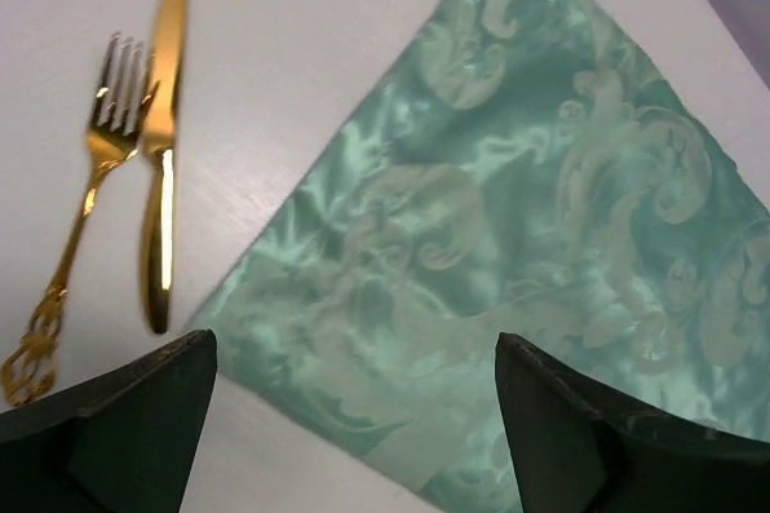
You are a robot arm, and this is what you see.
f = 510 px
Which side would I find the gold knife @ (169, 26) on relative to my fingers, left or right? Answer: Left.
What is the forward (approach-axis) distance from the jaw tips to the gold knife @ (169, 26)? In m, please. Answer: 0.217 metres.
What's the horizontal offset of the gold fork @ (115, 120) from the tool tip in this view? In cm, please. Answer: Left: 13.9 centimetres.
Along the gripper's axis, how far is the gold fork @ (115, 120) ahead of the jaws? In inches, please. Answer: 6.6 inches.
